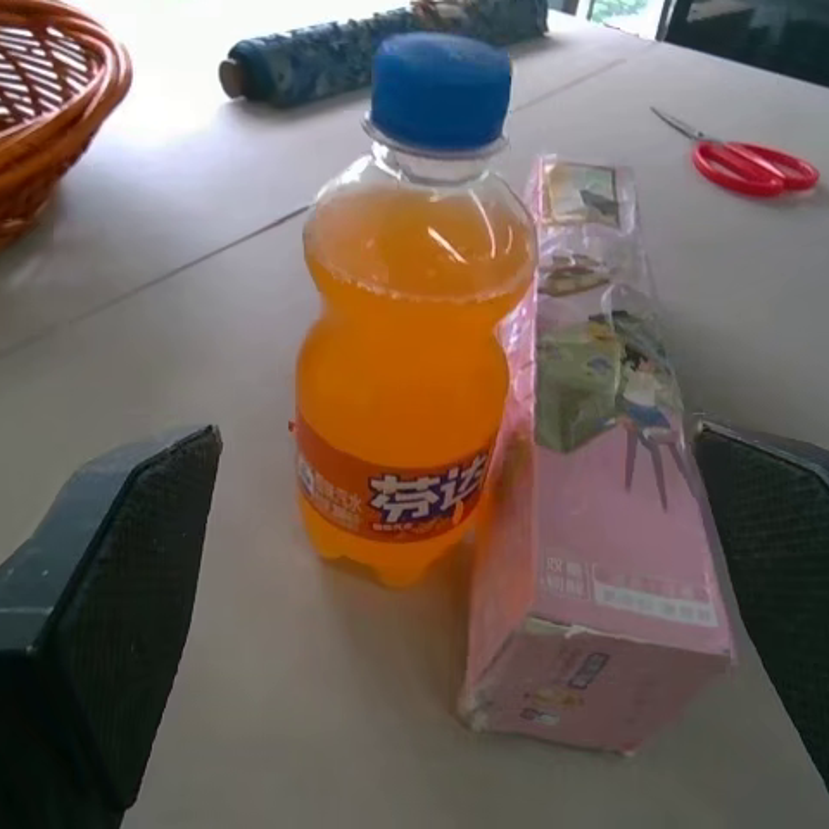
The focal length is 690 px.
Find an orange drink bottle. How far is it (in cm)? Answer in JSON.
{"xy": [420, 242], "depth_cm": 14.2}
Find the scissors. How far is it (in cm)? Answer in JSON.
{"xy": [757, 171], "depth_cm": 44.5}
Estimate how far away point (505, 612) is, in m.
0.160
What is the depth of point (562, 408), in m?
0.201
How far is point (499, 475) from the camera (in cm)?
20.2
